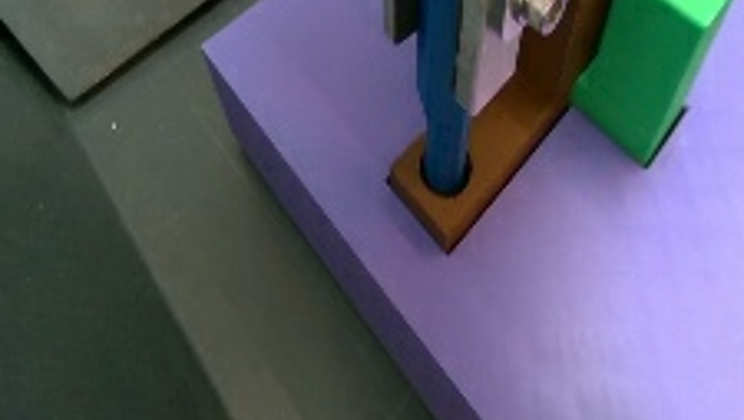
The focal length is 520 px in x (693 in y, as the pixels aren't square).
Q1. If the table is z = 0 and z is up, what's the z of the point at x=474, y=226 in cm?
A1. 5.4

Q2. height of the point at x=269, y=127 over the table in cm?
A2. 5.4

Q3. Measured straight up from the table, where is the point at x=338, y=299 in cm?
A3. 0.0

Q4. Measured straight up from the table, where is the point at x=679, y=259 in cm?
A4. 5.4

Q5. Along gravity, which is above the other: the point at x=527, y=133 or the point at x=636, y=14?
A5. point at x=636, y=14

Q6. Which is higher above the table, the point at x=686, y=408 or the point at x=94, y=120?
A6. point at x=686, y=408

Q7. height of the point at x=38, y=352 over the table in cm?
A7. 7.9

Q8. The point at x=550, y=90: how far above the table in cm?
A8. 7.0

